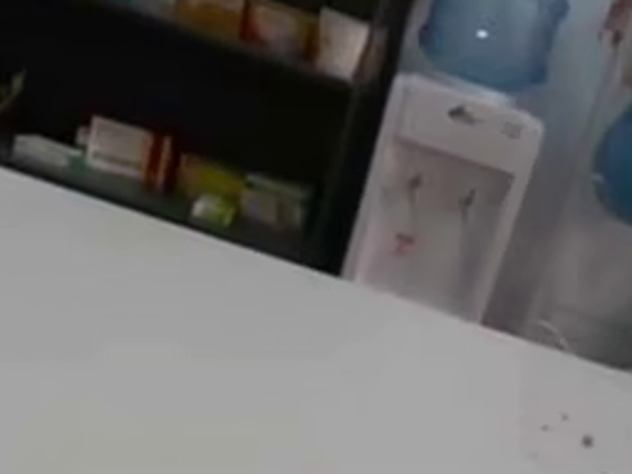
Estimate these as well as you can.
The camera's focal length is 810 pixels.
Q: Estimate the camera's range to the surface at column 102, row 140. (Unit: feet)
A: 6.4
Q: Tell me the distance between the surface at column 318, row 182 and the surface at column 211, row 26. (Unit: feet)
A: 1.3
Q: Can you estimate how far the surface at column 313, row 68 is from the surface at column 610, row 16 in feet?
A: 1.9
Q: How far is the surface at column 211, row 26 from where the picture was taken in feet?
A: 6.1
